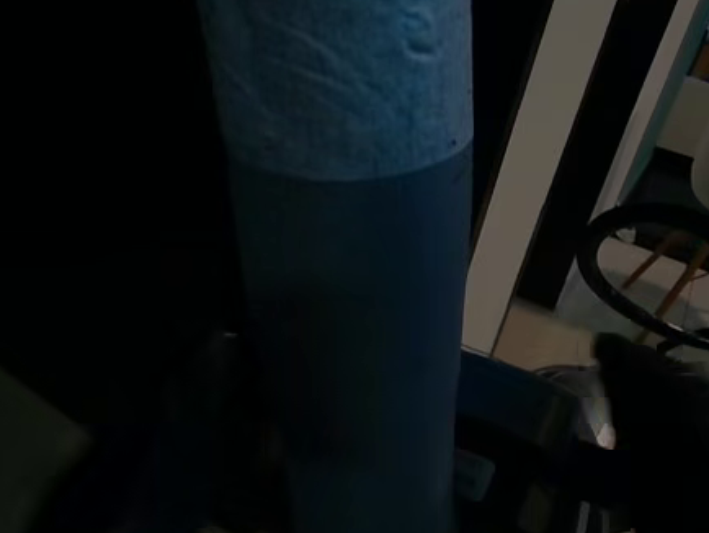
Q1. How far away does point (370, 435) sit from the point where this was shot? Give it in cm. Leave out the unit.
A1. 9.0

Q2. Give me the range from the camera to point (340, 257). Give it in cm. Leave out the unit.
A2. 8.5

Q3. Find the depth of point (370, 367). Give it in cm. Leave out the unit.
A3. 8.6

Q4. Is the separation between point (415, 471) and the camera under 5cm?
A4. no

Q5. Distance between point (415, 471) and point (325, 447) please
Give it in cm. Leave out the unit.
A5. 1.4

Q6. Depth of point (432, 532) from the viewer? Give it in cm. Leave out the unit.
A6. 11.3

